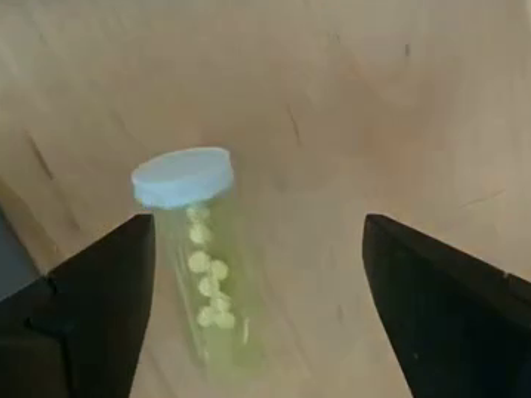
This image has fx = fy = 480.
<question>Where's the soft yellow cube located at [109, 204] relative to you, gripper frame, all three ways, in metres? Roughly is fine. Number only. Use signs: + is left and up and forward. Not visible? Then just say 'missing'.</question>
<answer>missing</answer>
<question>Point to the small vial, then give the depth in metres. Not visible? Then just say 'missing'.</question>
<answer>[198, 253], 0.15 meters</answer>
